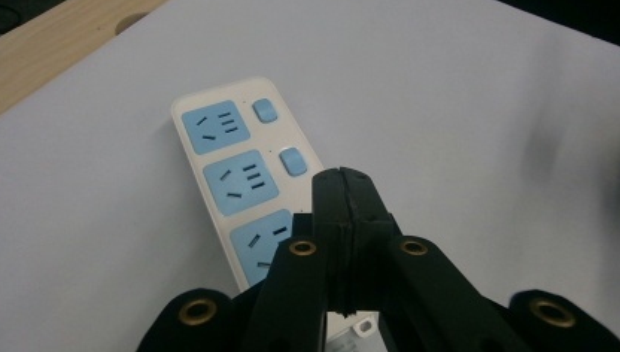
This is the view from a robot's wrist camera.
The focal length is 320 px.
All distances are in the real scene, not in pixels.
The spot at pixel [33, 321] lies at a distance from the spot at pixel [271, 46] of about 24.2 cm.
The distance between the camera and the spot at pixel [562, 263] comes out to 21.4 cm.
The camera is separated from the spot at pixel [33, 321] by 16.3 cm.
Along the camera's viewing axis, the spot at pixel [12, 155] is 20.3 cm out.
The depth of the spot at pixel [271, 46] exceeds that of the spot at pixel [106, 139] by 6.0 cm.
From the viewpoint of this photo, the spot at pixel [160, 199] is 20.1 cm away.
